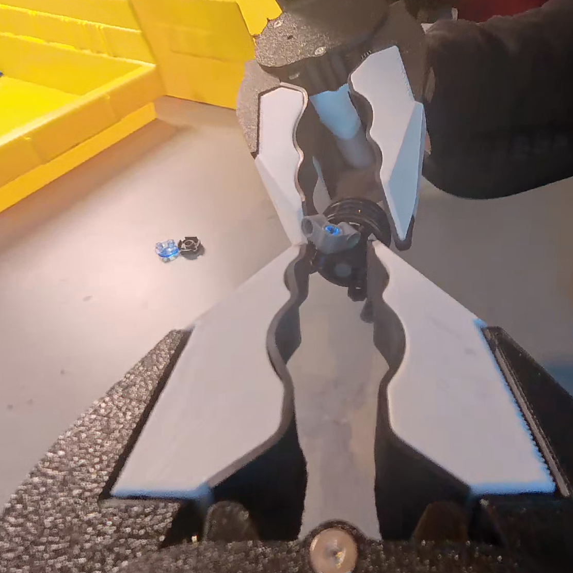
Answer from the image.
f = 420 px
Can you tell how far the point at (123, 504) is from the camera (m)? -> 0.065 meters
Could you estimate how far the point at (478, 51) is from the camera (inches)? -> 11.3 inches
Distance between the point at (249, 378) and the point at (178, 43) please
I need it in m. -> 0.423 meters
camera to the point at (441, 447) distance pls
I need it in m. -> 0.066 meters
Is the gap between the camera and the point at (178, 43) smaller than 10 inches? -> no
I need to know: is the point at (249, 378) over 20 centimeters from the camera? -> no
